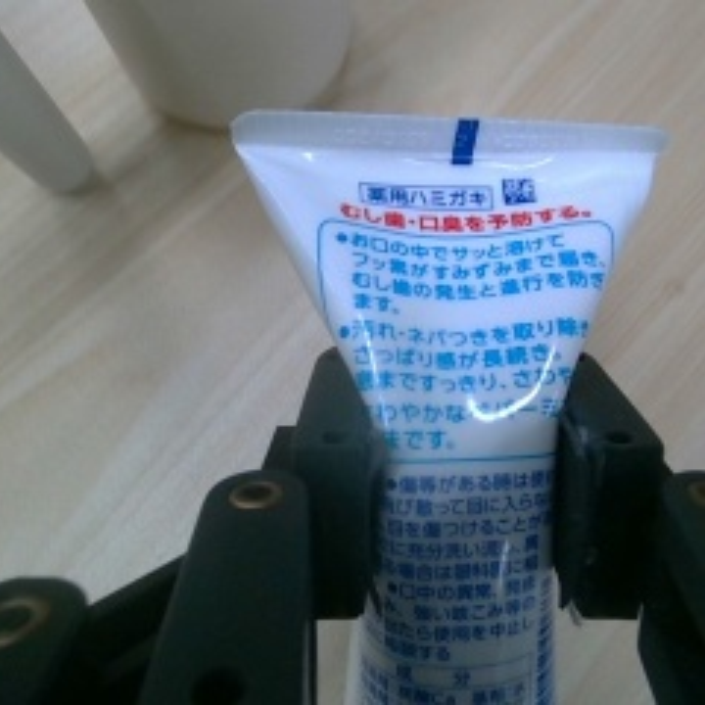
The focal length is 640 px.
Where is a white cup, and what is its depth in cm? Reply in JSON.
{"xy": [224, 57], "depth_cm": 15.4}
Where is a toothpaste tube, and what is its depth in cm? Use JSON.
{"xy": [453, 221], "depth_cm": 8.5}
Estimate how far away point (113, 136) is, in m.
0.188
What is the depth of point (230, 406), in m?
0.172
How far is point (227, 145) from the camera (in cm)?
18.9
